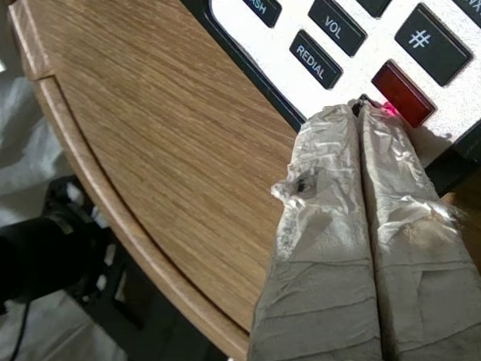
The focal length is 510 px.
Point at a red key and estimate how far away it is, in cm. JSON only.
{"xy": [402, 93], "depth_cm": 11.0}
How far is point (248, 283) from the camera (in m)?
0.225
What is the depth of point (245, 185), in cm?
20.7
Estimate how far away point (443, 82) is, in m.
0.102
